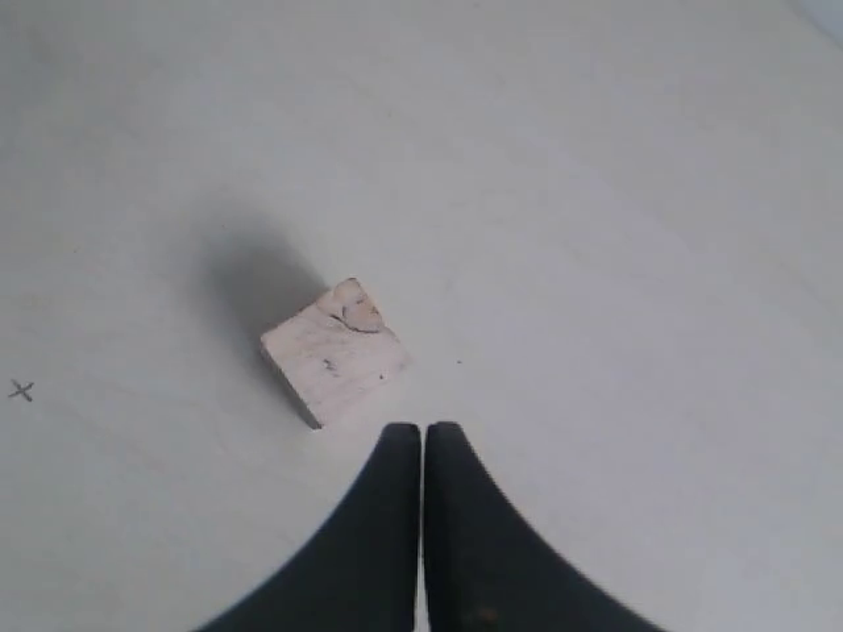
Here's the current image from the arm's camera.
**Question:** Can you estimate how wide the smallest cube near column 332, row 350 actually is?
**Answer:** ~39mm

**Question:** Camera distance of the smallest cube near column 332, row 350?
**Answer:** ~222mm

